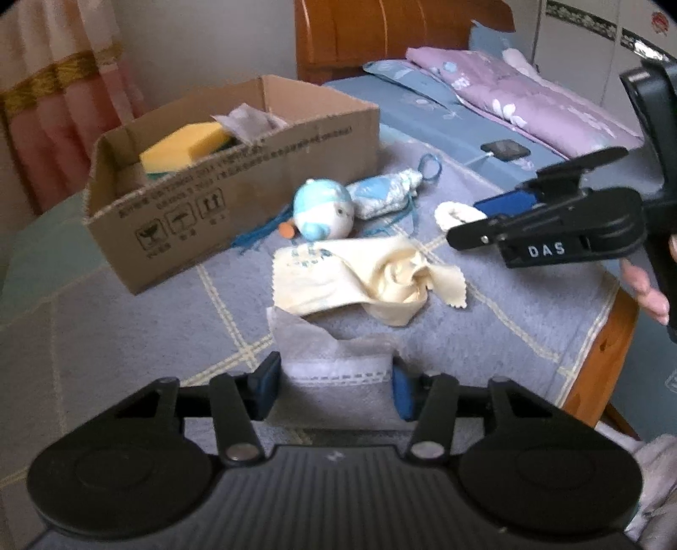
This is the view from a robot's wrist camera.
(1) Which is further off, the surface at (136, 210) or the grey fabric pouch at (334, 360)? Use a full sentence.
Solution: Comparing the surface at (136, 210) with the grey fabric pouch at (334, 360), the object at greater depth is the surface at (136, 210).
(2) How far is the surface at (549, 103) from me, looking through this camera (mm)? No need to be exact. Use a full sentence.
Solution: Along the camera's viewing axis, the surface at (549, 103) is 666 mm out.
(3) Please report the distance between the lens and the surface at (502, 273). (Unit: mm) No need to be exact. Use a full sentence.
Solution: The distance between the lens and the surface at (502, 273) is 220 mm.
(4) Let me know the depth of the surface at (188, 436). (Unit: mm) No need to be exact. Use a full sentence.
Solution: The camera sees the surface at (188, 436) at a depth of 145 mm.
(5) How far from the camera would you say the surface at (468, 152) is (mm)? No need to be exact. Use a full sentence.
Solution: The distance between the lens and the surface at (468, 152) is 632 mm.
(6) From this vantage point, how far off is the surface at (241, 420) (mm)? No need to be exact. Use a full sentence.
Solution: The distance between the lens and the surface at (241, 420) is 72 mm.
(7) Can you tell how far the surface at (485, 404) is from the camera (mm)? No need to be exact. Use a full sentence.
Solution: By my estimate, the surface at (485, 404) is 85 mm from the camera.
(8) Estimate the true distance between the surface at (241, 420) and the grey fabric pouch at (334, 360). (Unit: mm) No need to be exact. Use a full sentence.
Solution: The real-world distance between the surface at (241, 420) and the grey fabric pouch at (334, 360) is approximately 62 mm.
